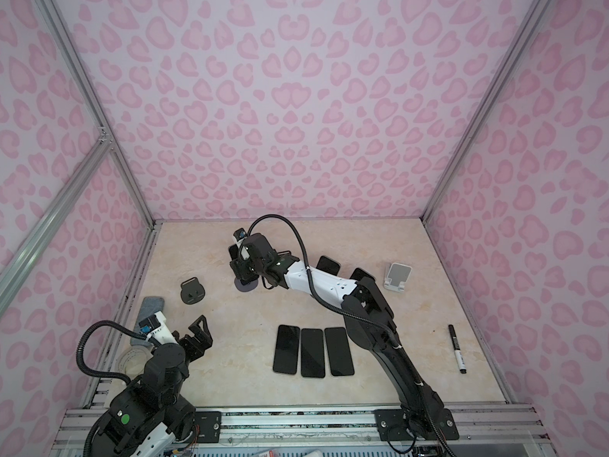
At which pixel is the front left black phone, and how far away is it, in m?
(312, 339), 0.890 m
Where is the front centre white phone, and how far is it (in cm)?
(340, 361), 84.8 cm
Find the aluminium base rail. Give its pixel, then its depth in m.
(264, 425), 0.763 m
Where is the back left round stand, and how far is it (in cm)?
(250, 286), 100.7 cm
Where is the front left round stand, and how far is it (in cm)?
(192, 292), 96.1 cm
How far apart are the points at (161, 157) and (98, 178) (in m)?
0.217
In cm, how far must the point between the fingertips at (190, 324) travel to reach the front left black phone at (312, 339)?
37.6
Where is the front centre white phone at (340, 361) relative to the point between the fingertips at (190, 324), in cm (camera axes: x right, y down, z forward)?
41.1, 13.9, 10.8
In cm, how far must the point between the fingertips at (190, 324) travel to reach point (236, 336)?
21.3
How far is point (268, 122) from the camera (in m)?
0.949
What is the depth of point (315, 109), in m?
0.916
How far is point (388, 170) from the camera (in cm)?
109.1
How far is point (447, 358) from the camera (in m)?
0.865
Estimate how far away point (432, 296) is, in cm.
100.4
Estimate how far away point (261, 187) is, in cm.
114.2
